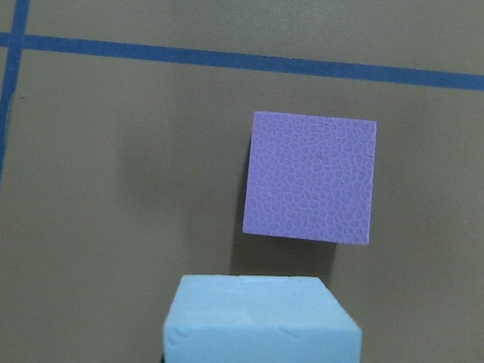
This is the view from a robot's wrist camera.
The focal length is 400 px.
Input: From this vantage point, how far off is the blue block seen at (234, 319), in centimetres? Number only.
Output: 11.8
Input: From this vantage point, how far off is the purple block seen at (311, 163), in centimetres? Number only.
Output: 19.4
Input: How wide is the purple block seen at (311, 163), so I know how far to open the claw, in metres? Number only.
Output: 0.060
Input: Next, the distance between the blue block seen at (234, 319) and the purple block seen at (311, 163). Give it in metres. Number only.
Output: 0.097
